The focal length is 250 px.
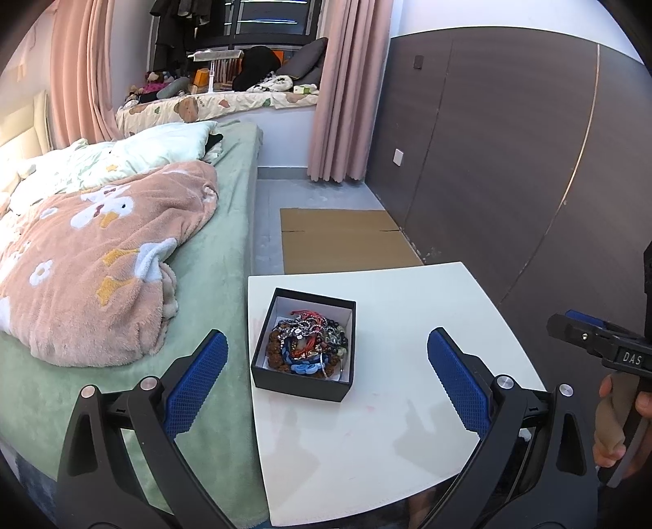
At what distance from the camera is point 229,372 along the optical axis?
0.281 metres

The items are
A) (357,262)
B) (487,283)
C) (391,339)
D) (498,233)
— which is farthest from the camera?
(357,262)

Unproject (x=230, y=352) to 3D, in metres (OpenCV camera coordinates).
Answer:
(-0.128, 0.123, 0.304)

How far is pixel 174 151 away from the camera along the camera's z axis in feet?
2.155

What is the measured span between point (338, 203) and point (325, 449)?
4.946 ft

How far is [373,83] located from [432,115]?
0.590 meters

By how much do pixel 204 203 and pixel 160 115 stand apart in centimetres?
142.4

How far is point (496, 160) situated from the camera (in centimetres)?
70.6

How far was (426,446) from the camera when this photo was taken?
22.4 centimetres

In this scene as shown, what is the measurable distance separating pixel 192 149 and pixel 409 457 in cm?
93.7

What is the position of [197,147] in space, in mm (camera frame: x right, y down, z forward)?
(-433, -381, 702)

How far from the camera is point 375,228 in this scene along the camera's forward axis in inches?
56.06

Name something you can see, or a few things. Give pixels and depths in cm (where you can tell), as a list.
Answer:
- bed (228, 195): 61.7 cm
- white table (408, 309): 39.5 cm
- small black box (304, 381): 23.6 cm
- pink flowered blanket (102, 261)
- dark panelled wall (509, 163): 64.9 cm

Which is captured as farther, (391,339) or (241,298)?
(241,298)

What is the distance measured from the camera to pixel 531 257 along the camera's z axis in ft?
1.981

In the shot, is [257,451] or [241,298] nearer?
[257,451]

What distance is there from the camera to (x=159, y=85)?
151.6 centimetres

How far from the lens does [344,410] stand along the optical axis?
0.855ft
